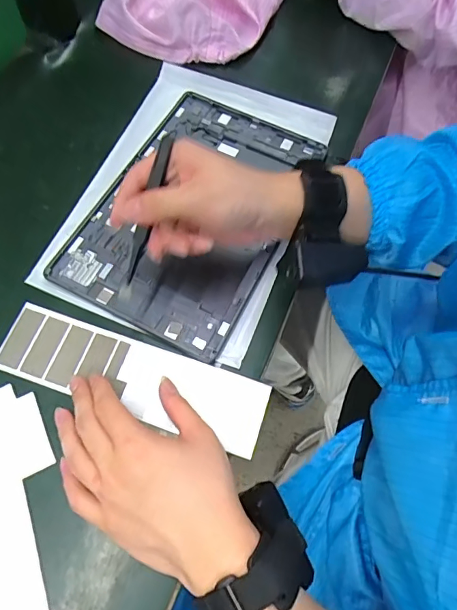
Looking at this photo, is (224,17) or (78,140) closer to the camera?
(78,140)

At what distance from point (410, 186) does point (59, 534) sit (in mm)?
361

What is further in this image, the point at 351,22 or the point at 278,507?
the point at 351,22

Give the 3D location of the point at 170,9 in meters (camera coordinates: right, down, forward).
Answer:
(-0.066, -0.337, 0.496)

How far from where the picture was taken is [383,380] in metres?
0.463

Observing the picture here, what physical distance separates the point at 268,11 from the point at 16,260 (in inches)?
16.53

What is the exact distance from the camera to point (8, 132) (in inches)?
18.12

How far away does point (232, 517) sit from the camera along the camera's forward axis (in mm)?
284

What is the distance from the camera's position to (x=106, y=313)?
0.377 meters

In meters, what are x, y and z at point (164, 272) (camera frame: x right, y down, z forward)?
(-0.057, -0.029, 0.394)

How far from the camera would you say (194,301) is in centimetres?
38.1

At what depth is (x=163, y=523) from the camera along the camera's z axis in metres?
0.276

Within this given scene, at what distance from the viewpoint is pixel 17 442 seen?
0.337 m

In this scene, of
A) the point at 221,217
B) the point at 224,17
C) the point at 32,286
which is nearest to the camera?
the point at 221,217

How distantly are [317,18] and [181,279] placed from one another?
0.434 m

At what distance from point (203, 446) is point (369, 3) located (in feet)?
1.746

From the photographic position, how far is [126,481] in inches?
11.27

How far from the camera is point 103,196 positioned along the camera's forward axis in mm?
425

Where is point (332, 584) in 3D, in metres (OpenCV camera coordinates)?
(0.093, 0.248, 0.403)

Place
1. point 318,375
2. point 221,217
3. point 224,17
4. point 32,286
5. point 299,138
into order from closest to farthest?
point 221,217 → point 32,286 → point 299,138 → point 224,17 → point 318,375

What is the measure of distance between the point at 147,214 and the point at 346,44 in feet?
1.467

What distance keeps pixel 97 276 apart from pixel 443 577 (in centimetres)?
31.9
